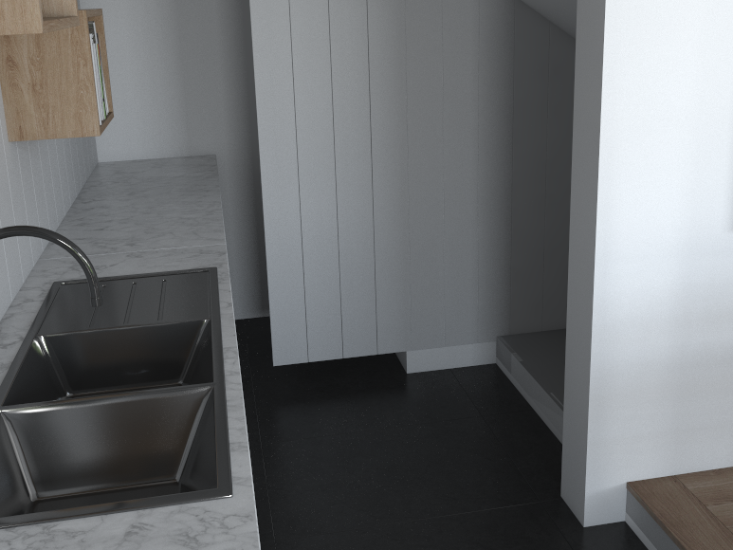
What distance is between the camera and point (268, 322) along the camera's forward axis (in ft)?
14.4

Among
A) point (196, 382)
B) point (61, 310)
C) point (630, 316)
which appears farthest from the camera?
point (630, 316)

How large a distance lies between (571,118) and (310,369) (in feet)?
5.25

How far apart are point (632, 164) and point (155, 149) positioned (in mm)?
2525

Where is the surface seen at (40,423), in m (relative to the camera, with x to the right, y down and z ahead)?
(-0.63, 0.29, 1.64)

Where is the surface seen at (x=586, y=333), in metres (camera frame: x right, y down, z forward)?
(0.66, 0.17, 2.52)

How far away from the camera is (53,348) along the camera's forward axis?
2.00 metres

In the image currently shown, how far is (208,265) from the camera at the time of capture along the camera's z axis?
8.06 ft

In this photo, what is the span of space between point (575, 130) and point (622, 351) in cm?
67

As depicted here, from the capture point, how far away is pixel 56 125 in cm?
229

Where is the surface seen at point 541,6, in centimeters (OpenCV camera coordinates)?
(69, -105, 322)

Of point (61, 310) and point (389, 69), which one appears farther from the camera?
point (389, 69)

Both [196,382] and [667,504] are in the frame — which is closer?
[196,382]

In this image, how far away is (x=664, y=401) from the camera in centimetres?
260

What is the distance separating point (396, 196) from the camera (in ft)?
11.5

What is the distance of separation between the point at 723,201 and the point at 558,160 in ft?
3.98

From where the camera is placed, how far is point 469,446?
3.17 meters

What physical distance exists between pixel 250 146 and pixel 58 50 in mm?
1964

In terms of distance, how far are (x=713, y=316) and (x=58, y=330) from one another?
1.86m

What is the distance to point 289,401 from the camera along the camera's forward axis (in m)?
3.56

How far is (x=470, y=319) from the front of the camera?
12.3 ft

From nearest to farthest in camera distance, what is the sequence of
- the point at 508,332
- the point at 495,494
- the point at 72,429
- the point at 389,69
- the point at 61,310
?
1. the point at 72,429
2. the point at 61,310
3. the point at 495,494
4. the point at 389,69
5. the point at 508,332

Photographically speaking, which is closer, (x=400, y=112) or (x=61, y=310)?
(x=61, y=310)
